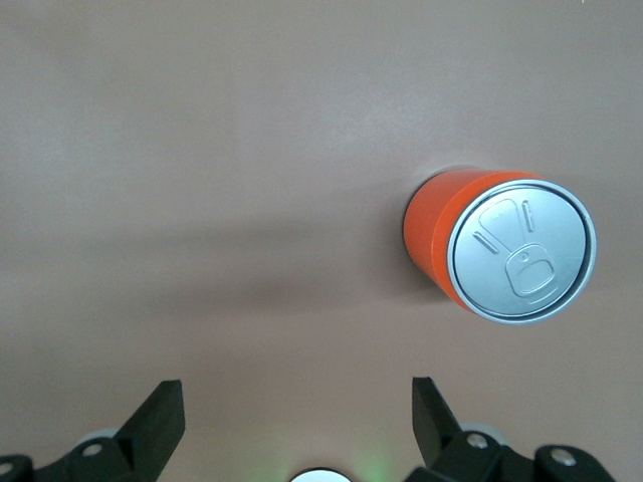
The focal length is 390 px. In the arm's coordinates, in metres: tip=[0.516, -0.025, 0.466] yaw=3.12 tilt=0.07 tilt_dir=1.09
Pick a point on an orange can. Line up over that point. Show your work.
Orange can: at (497, 246)
Where the gripper would land: (323, 226)
Gap right in the image: about 0.196 m
Gap up in the image: about 0.005 m (as if seen from straight overhead; perspective puts the point's pixel below the landing spot)
Image right, in the arm's axes = (cos(yaw), sin(yaw)) = (cos(3.12), sin(3.12)) = (-1.000, 0.022)
Image up, in the arm's axes = (-sin(yaw), cos(yaw)) = (-0.022, -1.000)
Move = gap right * image right + gap up * image up = 0.196 * (-1.000, 0.022) + 0.005 * (-0.022, -1.000) = (-0.196, -0.001) m
Target = tip + move = (0.516, -0.025) + (-0.196, -0.001) = (0.320, -0.026) m
Distance to move = sqrt((-0.196)^2 + (-0.001)^2) = 0.196 m
Already lined up (within 0.02 m)? 0.196 >= 0.02, so no
